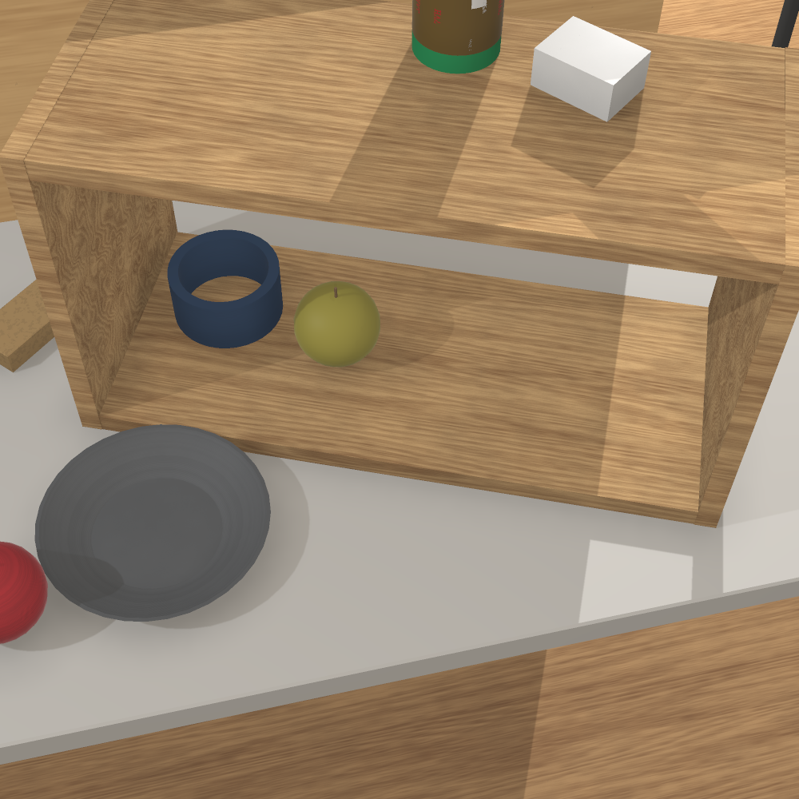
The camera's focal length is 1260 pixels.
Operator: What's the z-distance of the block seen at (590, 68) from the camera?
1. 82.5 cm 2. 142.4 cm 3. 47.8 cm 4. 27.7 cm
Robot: 1
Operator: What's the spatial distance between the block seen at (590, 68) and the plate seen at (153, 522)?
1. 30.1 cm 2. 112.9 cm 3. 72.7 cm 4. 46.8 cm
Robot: 4
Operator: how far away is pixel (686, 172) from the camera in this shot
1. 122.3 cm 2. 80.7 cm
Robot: 2
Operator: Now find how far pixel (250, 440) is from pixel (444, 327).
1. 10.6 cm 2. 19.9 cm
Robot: 2
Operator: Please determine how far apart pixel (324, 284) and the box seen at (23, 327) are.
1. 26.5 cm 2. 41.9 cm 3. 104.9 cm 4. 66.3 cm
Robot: 1
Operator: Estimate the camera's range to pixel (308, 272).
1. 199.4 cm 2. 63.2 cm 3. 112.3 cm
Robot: 3
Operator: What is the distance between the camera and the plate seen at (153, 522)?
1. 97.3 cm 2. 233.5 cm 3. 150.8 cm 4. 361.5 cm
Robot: 1
